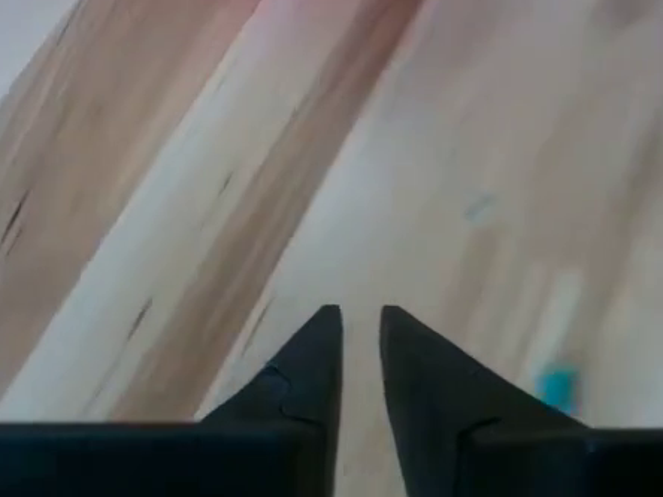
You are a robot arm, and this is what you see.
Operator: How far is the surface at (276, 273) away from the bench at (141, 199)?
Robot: 1.7 in
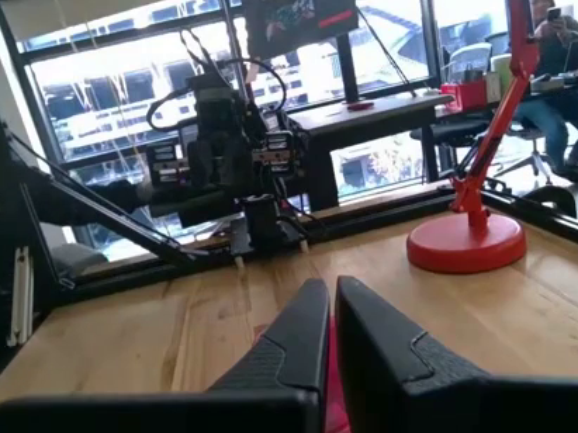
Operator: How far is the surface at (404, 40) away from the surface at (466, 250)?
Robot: 128.9 in
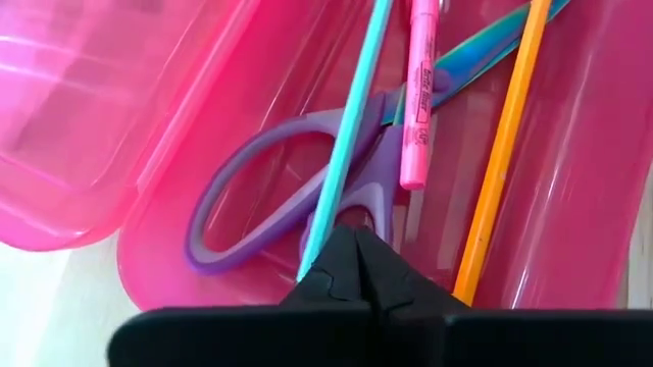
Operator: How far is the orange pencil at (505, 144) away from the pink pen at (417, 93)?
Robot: 1.4 in
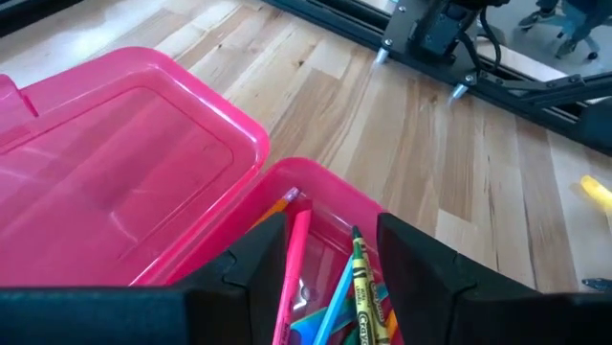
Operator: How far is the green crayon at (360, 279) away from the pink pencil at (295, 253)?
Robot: 1.8 in
